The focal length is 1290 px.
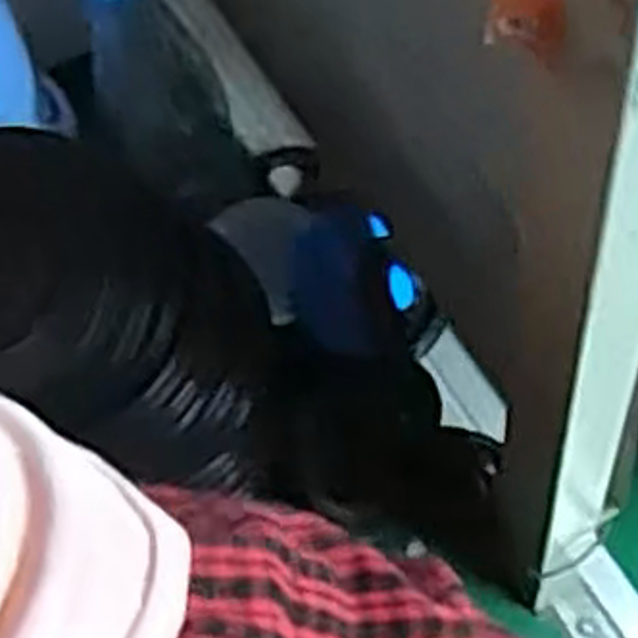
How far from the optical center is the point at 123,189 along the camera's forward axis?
55.1 cm

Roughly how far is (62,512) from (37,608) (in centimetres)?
2.2

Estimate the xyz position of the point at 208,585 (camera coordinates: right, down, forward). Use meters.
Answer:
(-0.028, 0.066, 0.319)

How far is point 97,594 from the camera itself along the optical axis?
0.291m

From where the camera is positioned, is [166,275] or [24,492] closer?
[24,492]

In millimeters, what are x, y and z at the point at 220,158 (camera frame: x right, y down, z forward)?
(-61, -98, 813)

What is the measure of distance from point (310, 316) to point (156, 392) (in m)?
0.173

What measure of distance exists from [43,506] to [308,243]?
0.427 meters

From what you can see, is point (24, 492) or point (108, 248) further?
point (108, 248)

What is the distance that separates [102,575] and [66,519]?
1.6 centimetres

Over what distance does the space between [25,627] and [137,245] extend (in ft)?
0.991

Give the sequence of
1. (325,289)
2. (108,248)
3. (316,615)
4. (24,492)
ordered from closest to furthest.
(24,492)
(316,615)
(108,248)
(325,289)

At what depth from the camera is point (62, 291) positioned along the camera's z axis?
56.8cm

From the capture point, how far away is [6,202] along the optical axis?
1.806ft

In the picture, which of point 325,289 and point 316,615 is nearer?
point 316,615

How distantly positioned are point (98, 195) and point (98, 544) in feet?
0.915

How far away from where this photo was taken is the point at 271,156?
0.800 meters

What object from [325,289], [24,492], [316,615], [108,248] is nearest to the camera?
[24,492]

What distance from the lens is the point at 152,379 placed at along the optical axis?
521 millimetres

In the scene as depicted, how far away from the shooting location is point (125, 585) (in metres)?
0.297

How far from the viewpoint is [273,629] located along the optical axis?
1.054 ft

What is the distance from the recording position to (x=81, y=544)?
0.292 m

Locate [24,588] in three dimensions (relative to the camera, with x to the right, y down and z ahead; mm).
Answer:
(-64, 59, 280)
